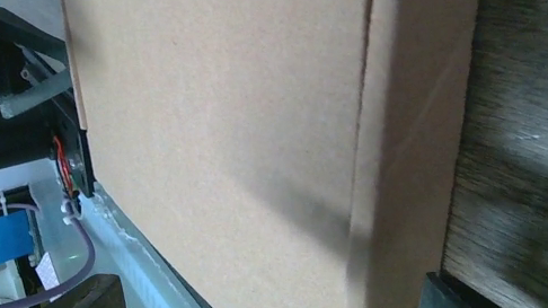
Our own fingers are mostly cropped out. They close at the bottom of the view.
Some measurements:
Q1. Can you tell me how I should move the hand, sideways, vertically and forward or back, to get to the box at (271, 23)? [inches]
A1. 0.0 left, 2.1 up and 1.0 forward

